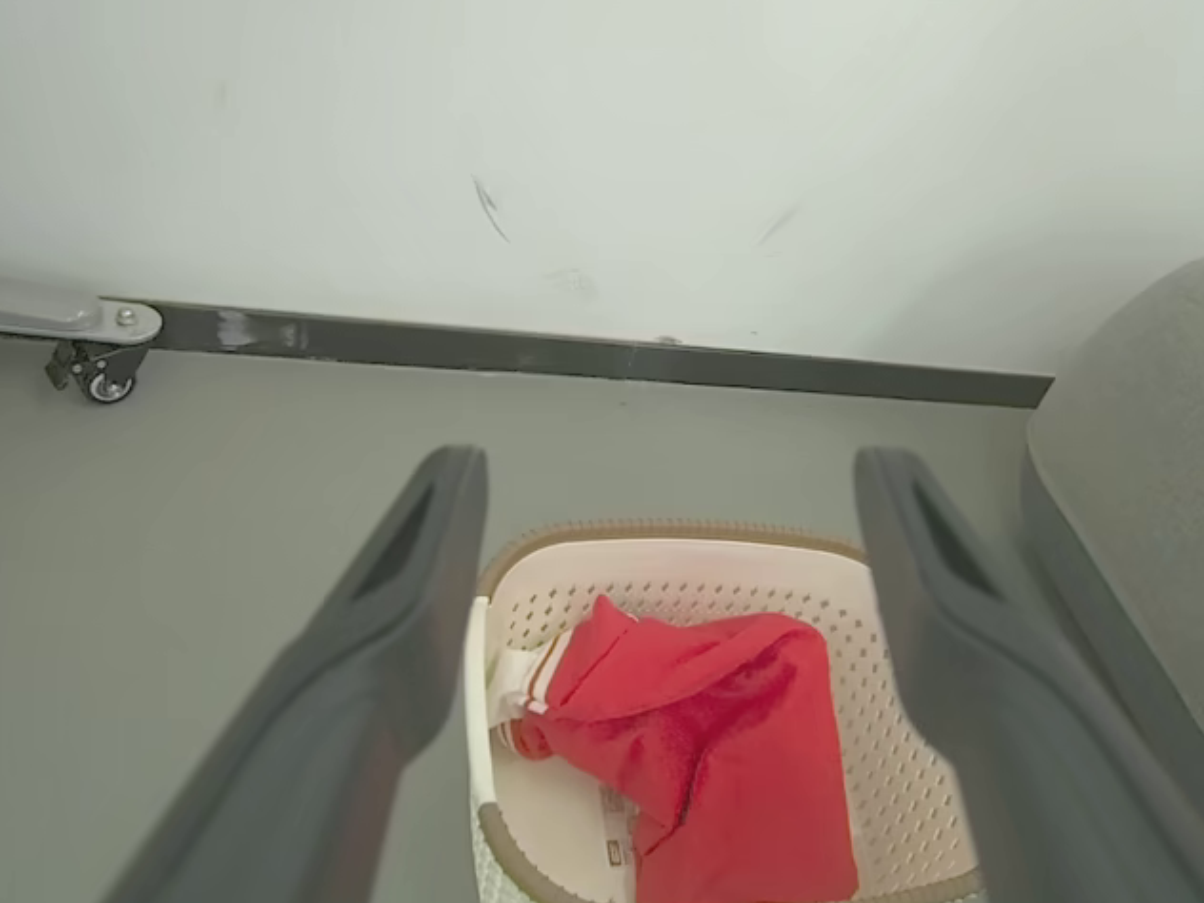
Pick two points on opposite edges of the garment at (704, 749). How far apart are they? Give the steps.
True size ~ 16.0 cm
Edges: (560, 758), (840, 741)
Apparent size = sqrt((840 - 560)**2 + (758 - 741)**2) = 281 px
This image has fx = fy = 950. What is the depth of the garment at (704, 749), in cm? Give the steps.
Distance from the camera = focal length * true size / apparent size = 950 * 16.0 / 281 = 54.1 cm
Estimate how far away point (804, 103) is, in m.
0.782
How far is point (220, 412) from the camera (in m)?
0.762
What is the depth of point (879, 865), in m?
0.556
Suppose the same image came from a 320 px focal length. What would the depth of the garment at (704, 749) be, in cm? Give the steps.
Distance from the camera = focal length * true size / apparent size = 320 * 16.0 / 281 = 18.2 cm
